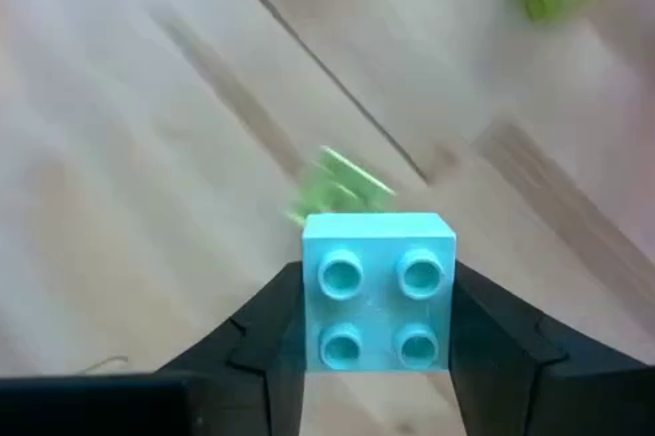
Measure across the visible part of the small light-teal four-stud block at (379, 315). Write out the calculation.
Actual span: about 3.5 cm
Edges: (379, 213), (379, 371)
Span in the image = 371 - 213 = 158 px
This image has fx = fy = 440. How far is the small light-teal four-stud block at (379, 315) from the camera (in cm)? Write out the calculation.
Distance = focal length * actual span / span in the image = 440 * 3.5 / 158 = 9.7 cm
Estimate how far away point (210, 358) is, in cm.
6.1
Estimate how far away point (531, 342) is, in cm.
6.5
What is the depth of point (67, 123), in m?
0.231
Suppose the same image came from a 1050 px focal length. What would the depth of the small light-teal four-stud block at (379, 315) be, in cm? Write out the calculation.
Distance = focal length * actual span / span in the image = 1050 * 3.5 / 158 = 23.3 cm
